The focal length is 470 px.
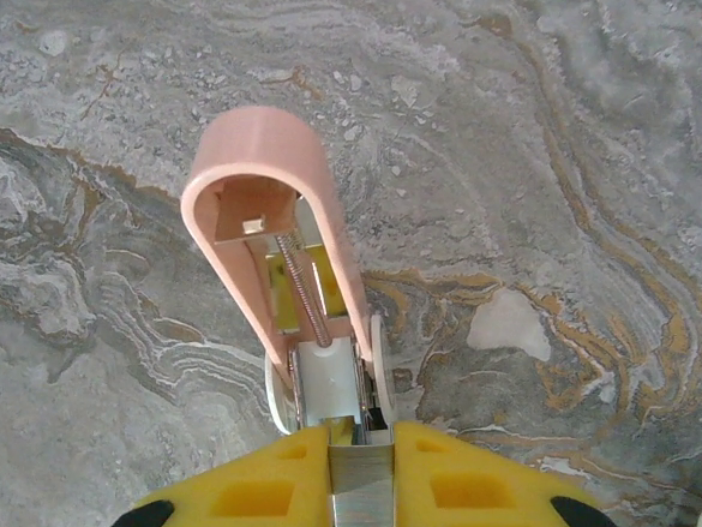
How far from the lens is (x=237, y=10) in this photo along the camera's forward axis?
157 millimetres

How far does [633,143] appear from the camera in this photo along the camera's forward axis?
12.9cm

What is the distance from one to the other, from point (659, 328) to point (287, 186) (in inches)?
4.11

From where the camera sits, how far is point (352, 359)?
4.21 inches

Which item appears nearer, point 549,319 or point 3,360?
point 549,319

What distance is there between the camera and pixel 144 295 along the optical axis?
14.2cm

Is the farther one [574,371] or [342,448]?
[574,371]

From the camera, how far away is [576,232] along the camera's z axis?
0.415 ft

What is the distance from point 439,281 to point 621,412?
56mm

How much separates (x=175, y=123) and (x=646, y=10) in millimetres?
147

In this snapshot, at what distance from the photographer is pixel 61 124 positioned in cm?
15.9

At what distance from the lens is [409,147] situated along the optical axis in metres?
0.139

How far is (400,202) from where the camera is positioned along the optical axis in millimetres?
136

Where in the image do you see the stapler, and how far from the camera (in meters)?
(271, 175), 0.064 meters

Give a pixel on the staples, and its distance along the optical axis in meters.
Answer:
(364,485), 0.091 meters

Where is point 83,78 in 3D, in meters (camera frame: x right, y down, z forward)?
(-0.092, -0.063, 0.161)

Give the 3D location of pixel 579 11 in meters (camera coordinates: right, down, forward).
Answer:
(0.068, -0.075, 0.139)

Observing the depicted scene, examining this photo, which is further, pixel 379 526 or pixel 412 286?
pixel 412 286

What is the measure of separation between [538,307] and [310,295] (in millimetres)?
66
